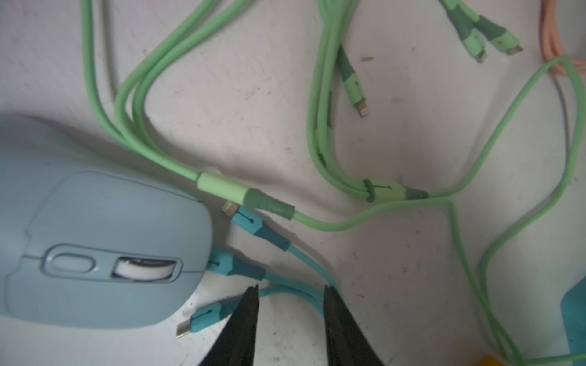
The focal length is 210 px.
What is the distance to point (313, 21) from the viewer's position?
109 millimetres

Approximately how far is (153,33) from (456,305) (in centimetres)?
24.0

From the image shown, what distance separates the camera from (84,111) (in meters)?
0.090

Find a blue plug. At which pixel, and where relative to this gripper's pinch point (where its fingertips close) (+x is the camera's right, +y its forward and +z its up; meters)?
(236,267), offset (-0.028, 0.008, 0.010)

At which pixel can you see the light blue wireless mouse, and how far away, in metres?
(95, 237), 0.072 metres

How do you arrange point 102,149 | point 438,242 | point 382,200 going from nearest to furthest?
point 102,149, point 382,200, point 438,242

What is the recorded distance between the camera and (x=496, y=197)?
14.8cm

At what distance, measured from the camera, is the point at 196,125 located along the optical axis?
0.100m

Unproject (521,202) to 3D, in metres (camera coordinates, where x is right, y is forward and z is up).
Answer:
(0.173, 0.154, -0.015)

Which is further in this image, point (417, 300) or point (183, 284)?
point (417, 300)

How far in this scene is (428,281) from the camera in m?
0.140

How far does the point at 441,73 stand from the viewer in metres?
0.130

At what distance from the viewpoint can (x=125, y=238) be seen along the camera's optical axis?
0.246 feet

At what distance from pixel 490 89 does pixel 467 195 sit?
69mm

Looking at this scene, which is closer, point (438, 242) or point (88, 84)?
point (88, 84)

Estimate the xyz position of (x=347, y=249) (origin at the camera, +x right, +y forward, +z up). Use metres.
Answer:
(0.034, 0.125, -0.039)

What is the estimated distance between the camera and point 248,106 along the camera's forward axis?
10.5cm

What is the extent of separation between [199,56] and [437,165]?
151 mm

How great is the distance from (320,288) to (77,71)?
0.155m
